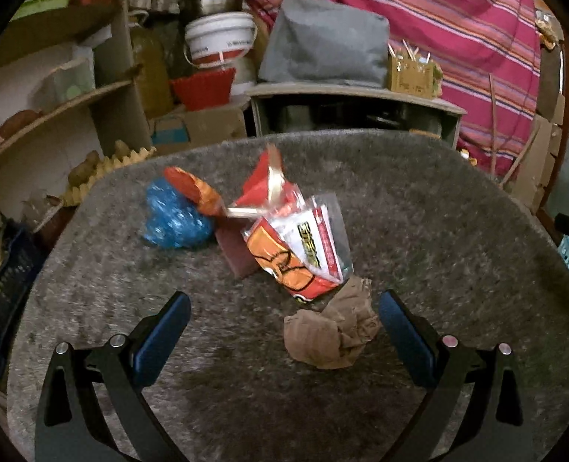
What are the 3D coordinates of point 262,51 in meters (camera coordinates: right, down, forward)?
(-0.091, -0.759, 0.753)

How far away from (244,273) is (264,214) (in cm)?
5.2

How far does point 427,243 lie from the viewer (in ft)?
0.621

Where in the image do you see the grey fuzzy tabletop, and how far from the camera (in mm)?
(413,223), 211 mm

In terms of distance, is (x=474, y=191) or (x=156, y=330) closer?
(x=156, y=330)

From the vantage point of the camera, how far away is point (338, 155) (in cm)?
32.8

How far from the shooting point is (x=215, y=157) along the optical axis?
33.6 cm

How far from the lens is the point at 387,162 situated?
30.9cm

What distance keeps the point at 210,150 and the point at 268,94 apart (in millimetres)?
430

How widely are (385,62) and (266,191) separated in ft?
2.501

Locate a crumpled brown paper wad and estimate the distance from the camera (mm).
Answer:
(331, 327), 117 mm

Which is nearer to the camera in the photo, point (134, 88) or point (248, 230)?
point (248, 230)

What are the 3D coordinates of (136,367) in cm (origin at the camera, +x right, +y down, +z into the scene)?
(-5.0, 4.6, 5.5)

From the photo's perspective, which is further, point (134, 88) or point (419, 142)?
point (134, 88)

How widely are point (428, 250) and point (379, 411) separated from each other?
0.477 ft

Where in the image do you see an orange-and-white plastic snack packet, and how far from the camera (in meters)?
(302, 249), 0.153 meters

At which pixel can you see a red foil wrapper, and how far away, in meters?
[264, 174], 0.191 meters

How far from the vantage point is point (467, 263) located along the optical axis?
16.5 centimetres

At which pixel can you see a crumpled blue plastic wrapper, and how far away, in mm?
[175,219], 186 mm

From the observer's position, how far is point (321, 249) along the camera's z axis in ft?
0.514

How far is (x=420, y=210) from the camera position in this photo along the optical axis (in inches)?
8.82

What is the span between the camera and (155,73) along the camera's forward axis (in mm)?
616

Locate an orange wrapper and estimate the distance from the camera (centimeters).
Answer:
(194, 189), 14.7 centimeters
